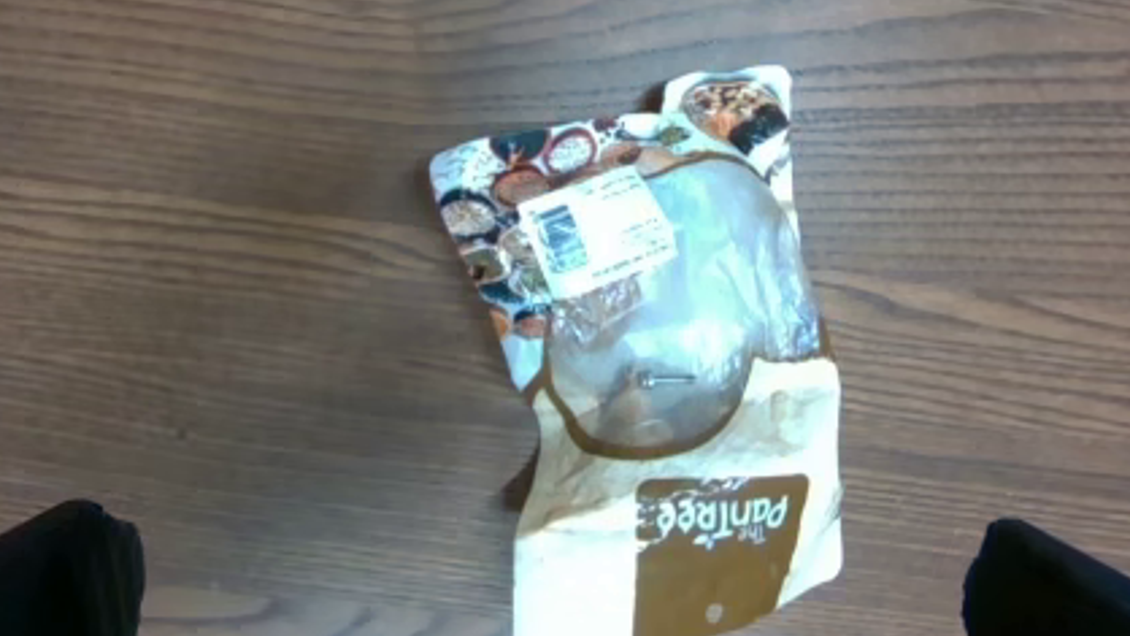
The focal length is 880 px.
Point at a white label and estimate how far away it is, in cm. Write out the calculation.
Position in the image: (601, 234)
Opposite edges: (539, 253), (660, 208)
Size in the image = √((660 - 539)² + (253 - 208)²) = 129 px
Physical size ≈ 4.8 cm
Depth = focal length · physical size / size in the image = 880 · 4.8 / 129 = 32.7 cm
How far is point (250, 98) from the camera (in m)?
0.36
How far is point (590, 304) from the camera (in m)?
0.33
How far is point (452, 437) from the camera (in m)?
0.37
